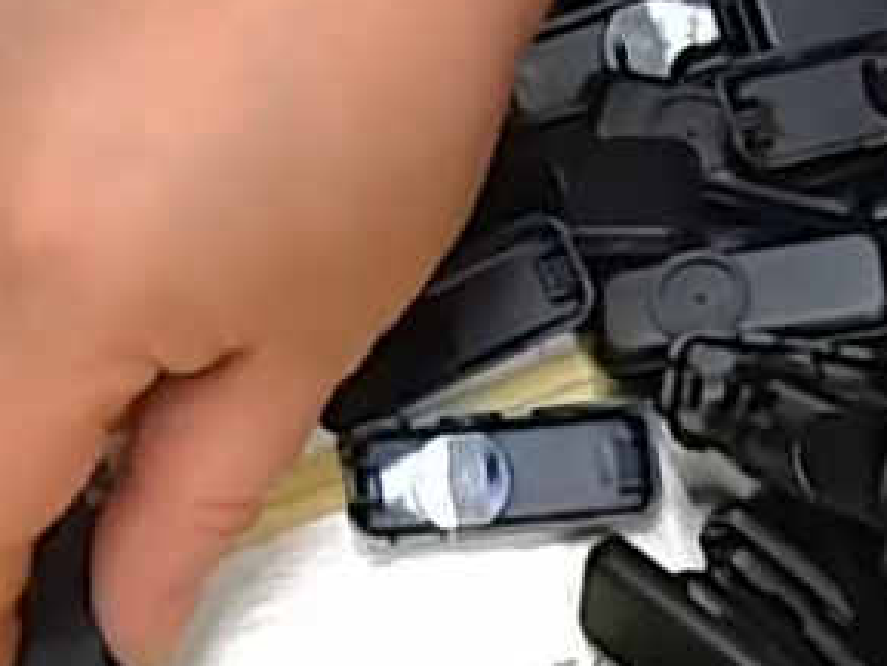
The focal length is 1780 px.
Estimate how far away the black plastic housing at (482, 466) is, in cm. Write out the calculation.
Endpoints: (346, 497), (659, 460)
True size ≈ 4.7 cm
Apparent size = √((659 − 346)² + (497 − 460)²) = 315 px
Distance from the camera = focal length × true size ÷ apparent size = 1780 × 4.7 ÷ 315 = 26.6 cm
